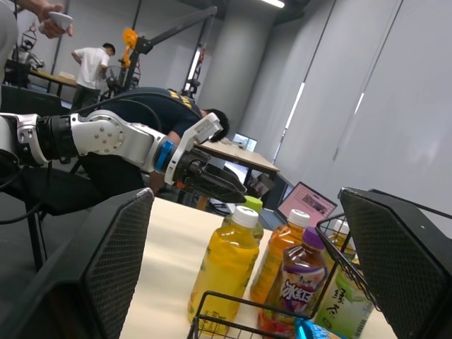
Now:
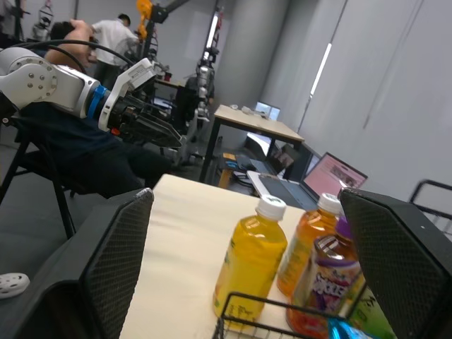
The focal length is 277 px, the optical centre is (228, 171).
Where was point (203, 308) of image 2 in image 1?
[177, 316]
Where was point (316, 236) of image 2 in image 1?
[286, 247]
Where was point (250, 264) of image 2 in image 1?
[224, 269]
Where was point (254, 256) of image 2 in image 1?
[228, 261]
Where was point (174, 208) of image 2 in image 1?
[152, 225]
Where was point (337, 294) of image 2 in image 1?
[303, 300]
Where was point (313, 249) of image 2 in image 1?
[283, 258]
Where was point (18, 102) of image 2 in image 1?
moved
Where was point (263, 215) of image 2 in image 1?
[238, 223]
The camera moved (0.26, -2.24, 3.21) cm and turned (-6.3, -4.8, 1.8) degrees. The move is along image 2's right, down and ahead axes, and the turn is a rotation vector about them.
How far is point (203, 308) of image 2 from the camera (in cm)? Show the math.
Same point in image 1: (177, 316)
Lens distortion: small
Without the rotation = (177, 316) rotated by (6.3, 4.8, -1.8) degrees = (206, 279)
Disparity in y = 279 - 308 = -29 px
Pixels from centre = 279 - 171 = 108 px
Depth = (focal length * move down - pixels from centre * move ahead) / disparity = (277 * (-2.24) - 108 * 3.21) / (-29) = (-620.48 - 346.68) / (-29) = -967.16 / (-29) = 33.4 cm
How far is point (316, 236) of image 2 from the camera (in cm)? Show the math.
Same point in image 1: (286, 247)
Lens distortion: small
Without the rotation = (286, 247) rotated by (6.3, 4.8, -1.8) degrees = (311, 214)
Disparity in y = 214 - 236 = -22 px
Pixels from centre = 214 - 171 = 43 px
Depth = (focal length * move down - pixels from centre * move ahead) / disparity = (277 * (-2.24) - 43 * 3.21) / (-22) = (-620.48 - 138.03) / (-22) = -758.51 / (-22) = 34.5 cm
